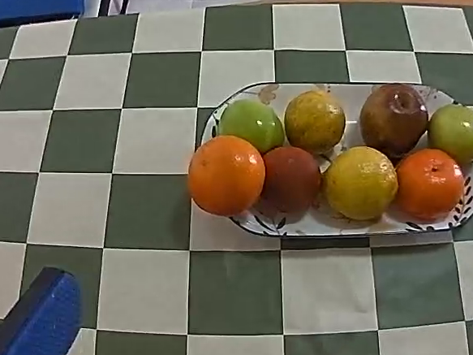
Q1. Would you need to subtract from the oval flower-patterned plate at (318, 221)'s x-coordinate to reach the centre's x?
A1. yes

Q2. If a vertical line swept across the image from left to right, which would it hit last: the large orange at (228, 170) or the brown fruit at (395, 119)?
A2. the brown fruit

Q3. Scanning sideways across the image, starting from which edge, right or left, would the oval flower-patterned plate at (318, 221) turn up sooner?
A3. right

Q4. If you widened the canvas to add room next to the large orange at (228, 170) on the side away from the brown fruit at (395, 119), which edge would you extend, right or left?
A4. left

